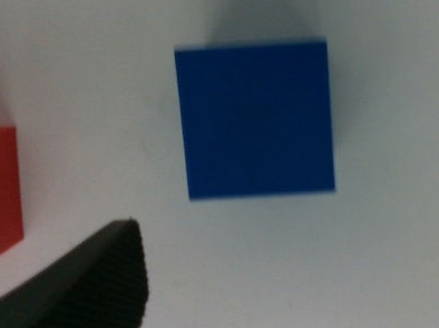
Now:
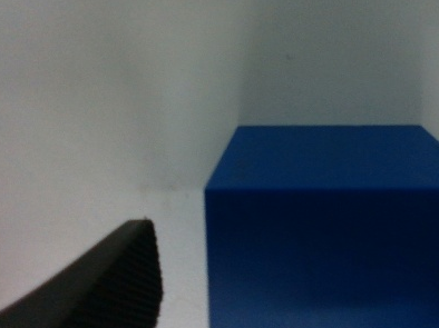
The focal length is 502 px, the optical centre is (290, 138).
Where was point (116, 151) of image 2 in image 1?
[126, 83]
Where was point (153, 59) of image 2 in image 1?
[147, 22]
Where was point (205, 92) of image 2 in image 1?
[181, 41]
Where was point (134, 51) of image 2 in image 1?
[135, 18]
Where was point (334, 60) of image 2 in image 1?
[262, 17]
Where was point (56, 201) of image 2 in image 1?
[89, 118]
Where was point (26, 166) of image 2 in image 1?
[69, 95]
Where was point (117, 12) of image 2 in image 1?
out of view
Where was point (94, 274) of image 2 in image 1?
on the gripper
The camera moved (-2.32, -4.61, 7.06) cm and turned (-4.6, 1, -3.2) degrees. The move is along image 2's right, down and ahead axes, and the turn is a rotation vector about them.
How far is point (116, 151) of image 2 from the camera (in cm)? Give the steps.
Match in image 1: (126, 83)
Lens distortion: small
Without the rotation = (126, 83) rotated by (4.6, -1, 3.2) degrees = (119, 32)
Shift in y = 32 - 151 = -119 px
Pixels from centre = 32 - 138 = -106 px
Depth = (focal length * move down - pixels from centre * move ahead) / shift = (502 * (-4.61) - (-106) * 7.06) / (-119) = (-2314.22 - (-748.36)) / (-119) = -1565.86 / (-119) = 13.2 cm
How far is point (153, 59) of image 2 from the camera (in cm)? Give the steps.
Match in image 1: (147, 22)
Lens distortion: small
Without the rotation = (147, 22) rotated by (4.6, -1, 3.2) degrees = (142, -30)
Shift in y = -30 - 59 = -89 px
Pixels from centre = -30 - 138 = -168 px
Depth = (focal length * move down - pixels from centre * move ahead) / shift = (502 * (-4.61) - (-168) * 7.06) / (-89) = (-2314.22 - (-1186.08)) / (-89) = -1128.14 / (-89) = 12.7 cm
